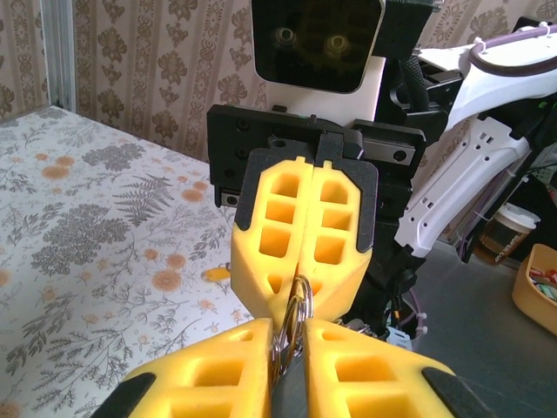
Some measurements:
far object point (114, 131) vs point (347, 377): point (114, 131)
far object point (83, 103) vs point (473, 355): point (83, 103)
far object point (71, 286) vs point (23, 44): point (23, 44)
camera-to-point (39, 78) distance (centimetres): 75.4
